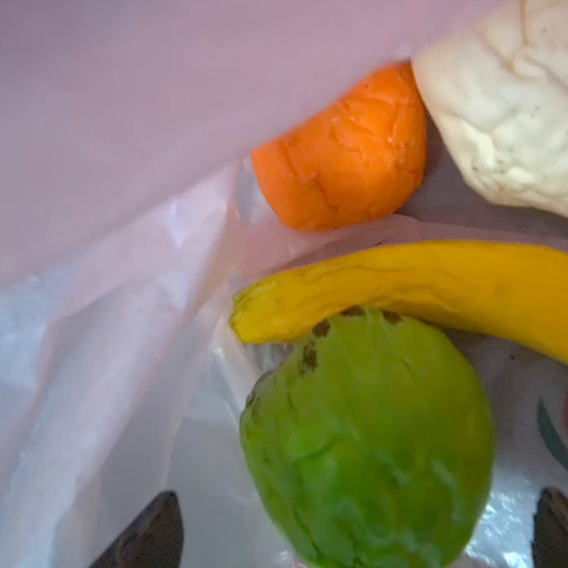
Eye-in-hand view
Q: Which has the larger depth value, the banana near (533, 296) or the green fruit near (365, 430)?
A: the banana
Q: Is the breadth of the green fruit near (365, 430) smaller than 9.3 cm?
A: yes
